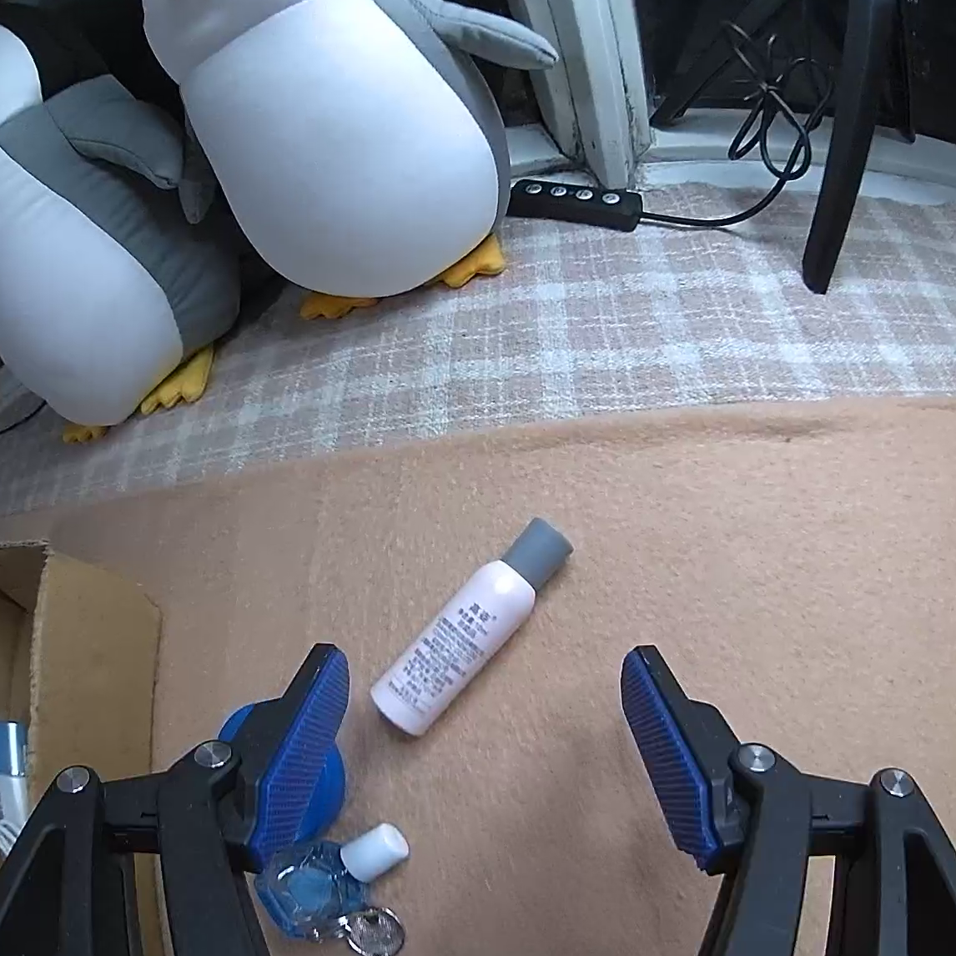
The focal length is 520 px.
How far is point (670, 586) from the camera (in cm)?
14.5
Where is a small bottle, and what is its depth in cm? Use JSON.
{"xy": [496, 601], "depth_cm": 13.9}
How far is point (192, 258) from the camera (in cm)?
20.6
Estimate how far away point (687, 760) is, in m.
0.07
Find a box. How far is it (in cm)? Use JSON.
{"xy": [47, 641], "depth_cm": 12.4}
